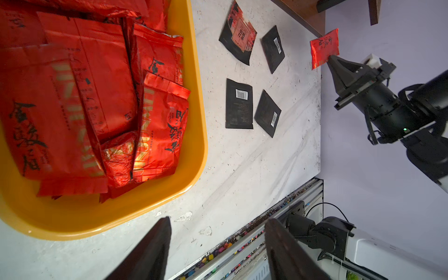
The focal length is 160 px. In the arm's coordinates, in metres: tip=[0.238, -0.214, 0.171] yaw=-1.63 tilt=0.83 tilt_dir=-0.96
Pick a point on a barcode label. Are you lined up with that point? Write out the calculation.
Barcode label: at (276, 41)
Going straight down, the gripper lands at: (157, 186)
Error right in the image ≈ 0.307 m
Error up in the image ≈ 0.284 m
Image right, in the arm's axes = (cos(yaw), sin(yaw)) = (cos(-1.63), sin(-1.63)) = (-0.059, -0.998)
Image up, in the arm's axes = (-sin(yaw), cos(yaw)) = (0.998, -0.059)
Move = error right * image right + error up * image up = 0.307 * (-0.059, -0.998) + 0.284 * (0.998, -0.059) = (0.265, -0.323) m
Goal = tip + move = (0.238, -0.214) + (0.265, -0.323) = (0.503, -0.537) m
Length of the move = sqrt(0.265^2 + (-0.323)^2) = 0.418 m
Lined up (within 0.02 m)? 0.418 >= 0.02, so no
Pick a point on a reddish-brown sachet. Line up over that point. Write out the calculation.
Reddish-brown sachet: at (41, 105)
Going straight down, the gripper lands at: (157, 186)
Error right in the image ≈ -0.086 m
Error up in the image ≈ 0.073 m
Image right, in the arm's axes = (cos(yaw), sin(yaw)) = (cos(-1.63), sin(-1.63)) = (-0.059, -0.998)
Image up, in the arm's axes = (-sin(yaw), cos(yaw)) = (0.998, -0.059)
Move = error right * image right + error up * image up = -0.086 * (-0.059, -0.998) + 0.073 * (0.998, -0.059) = (0.078, 0.082) m
Goal = tip + move = (0.238, -0.214) + (0.078, 0.082) = (0.316, -0.132) m
Length of the move = sqrt(0.078^2 + 0.082^2) = 0.113 m
Lined up before the move (within 0.02 m)? 0.113 >= 0.02, so no
